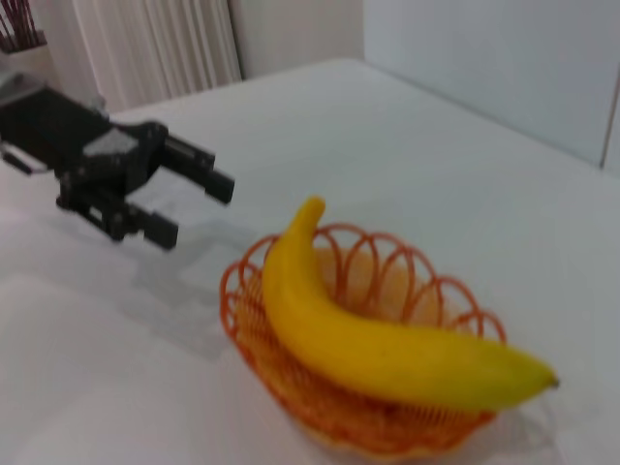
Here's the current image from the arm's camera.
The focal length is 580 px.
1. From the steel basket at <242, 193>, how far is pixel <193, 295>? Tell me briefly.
I'd need a view that shows the steel basket, and this one doesn't.
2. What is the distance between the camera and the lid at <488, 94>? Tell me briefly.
I'd need a view that shows the lid, and this one doesn't.
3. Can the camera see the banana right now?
yep
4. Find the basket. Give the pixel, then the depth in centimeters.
<387, 263>, 36.8 cm
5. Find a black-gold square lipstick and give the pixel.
I'd need a view that shows the black-gold square lipstick, and this one doesn't.
